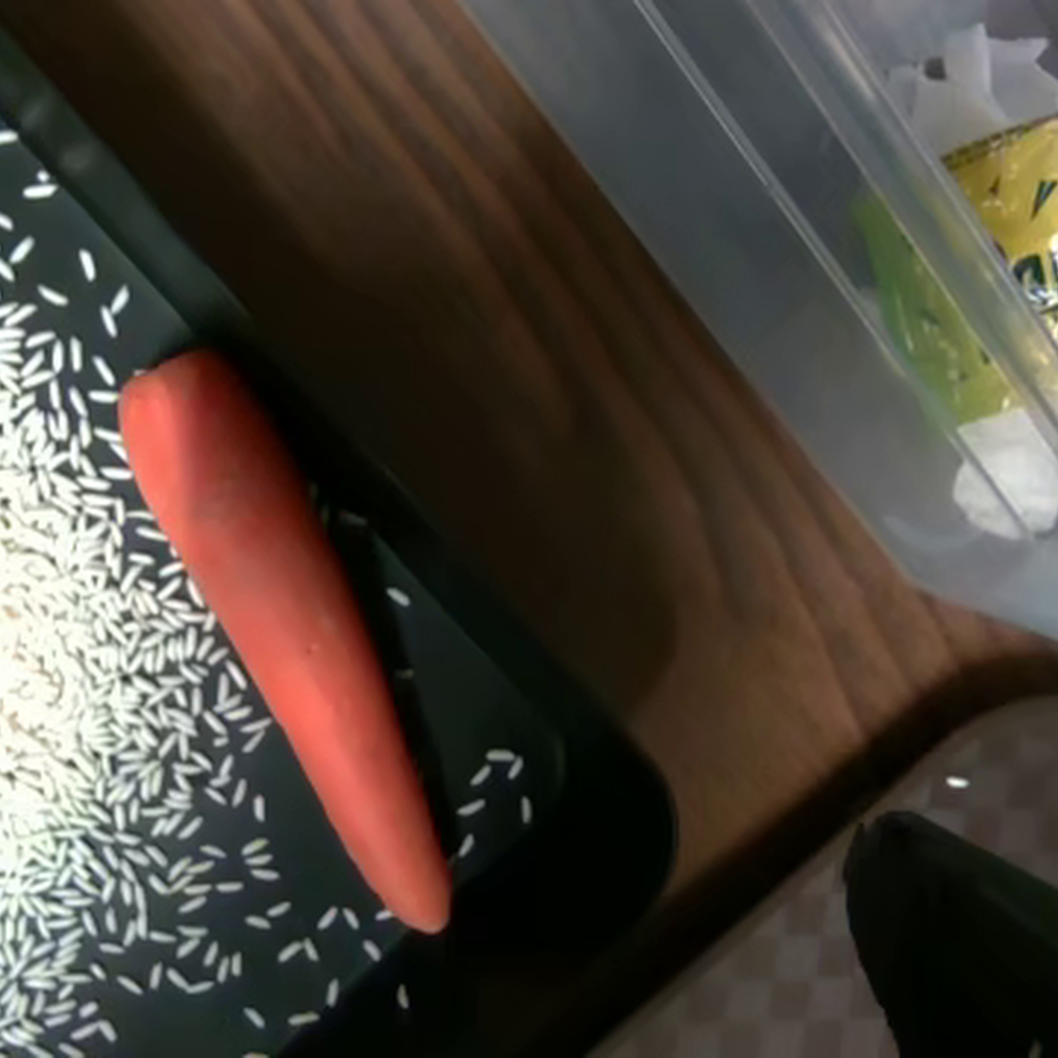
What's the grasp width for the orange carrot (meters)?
~0.025 m

